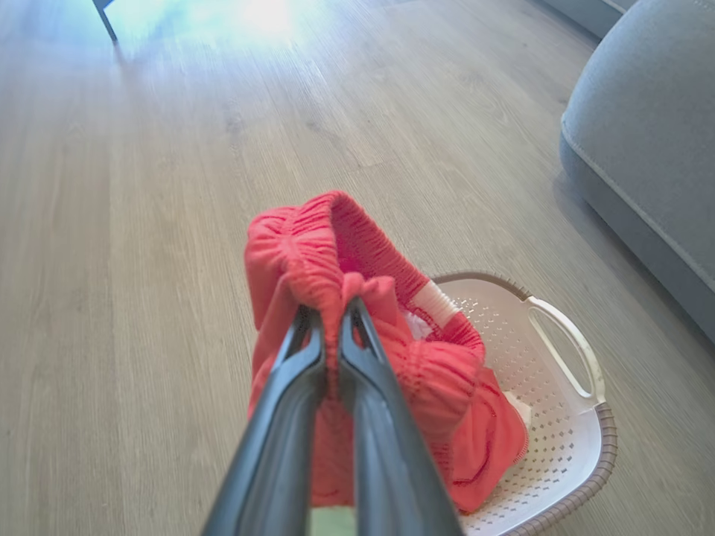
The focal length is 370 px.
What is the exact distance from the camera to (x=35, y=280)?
1.936ft

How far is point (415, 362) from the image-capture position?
108mm

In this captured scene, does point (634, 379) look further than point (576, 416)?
Yes

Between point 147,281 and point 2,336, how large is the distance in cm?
23.7

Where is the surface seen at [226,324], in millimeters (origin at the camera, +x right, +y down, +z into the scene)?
(-200, 86, 549)

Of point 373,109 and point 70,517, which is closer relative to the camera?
point 70,517

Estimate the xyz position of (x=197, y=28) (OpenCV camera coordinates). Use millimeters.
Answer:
(-455, -681, 980)

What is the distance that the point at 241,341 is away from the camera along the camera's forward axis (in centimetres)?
53.5

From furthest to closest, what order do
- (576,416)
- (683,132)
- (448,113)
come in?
(448,113)
(683,132)
(576,416)

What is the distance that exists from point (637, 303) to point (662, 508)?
0.271 metres

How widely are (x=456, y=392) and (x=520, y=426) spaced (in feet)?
1.219

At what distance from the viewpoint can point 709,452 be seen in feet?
1.476

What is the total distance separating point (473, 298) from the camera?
16.74 inches

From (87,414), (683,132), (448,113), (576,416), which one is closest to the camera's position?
(576,416)

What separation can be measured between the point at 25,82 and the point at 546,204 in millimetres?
1282

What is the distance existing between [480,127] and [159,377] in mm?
744

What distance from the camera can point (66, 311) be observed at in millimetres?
563

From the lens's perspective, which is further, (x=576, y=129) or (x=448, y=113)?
(x=448, y=113)

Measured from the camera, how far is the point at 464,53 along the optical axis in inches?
35.16

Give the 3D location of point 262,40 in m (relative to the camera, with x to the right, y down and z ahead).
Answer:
(-0.258, -0.615, 0.944)

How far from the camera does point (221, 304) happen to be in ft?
1.856

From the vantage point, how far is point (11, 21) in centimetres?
104.2

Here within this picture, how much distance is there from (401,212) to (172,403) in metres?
0.466
